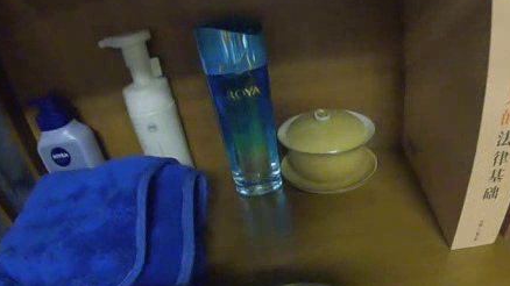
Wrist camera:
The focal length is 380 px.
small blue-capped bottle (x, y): <64, 141>
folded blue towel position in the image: <97, 256>
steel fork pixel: no steel fork in view
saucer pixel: <331, 184>
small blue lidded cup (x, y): small blue lidded cup not found
